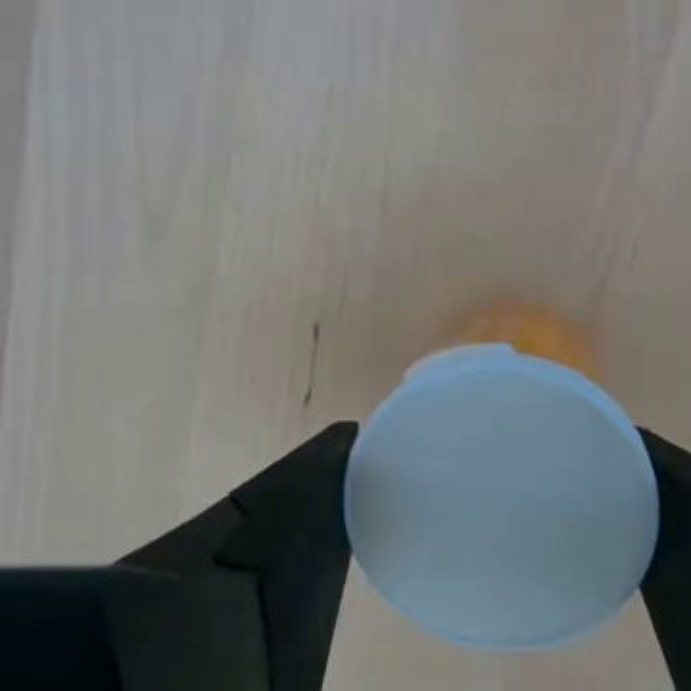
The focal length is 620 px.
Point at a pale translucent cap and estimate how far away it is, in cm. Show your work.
Position in the image: (503, 517)
Edge pixels: (361, 431), (644, 572)
Size in the image = √((644 − 361)² + (572 − 431)²) = 316 px
Actual size ≈ 4.5 cm
Depth = focal length × actual size ÷ size in the image = 620 × 4.5 ÷ 316 = 8.8 cm
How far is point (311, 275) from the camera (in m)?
0.148
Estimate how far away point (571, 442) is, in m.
0.085
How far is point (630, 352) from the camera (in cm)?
15.3
